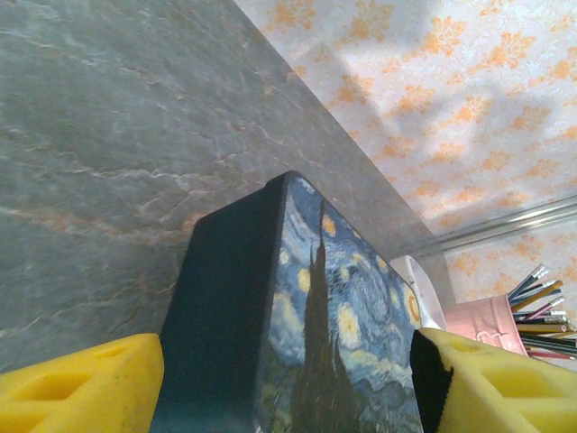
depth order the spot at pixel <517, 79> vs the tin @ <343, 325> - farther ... the spot at pixel <517, 79>
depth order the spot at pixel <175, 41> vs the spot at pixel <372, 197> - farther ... the spot at pixel <372, 197>
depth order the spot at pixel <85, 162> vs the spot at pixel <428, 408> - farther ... the spot at pixel <85, 162>
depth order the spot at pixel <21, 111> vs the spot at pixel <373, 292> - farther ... the spot at pixel <373, 292>
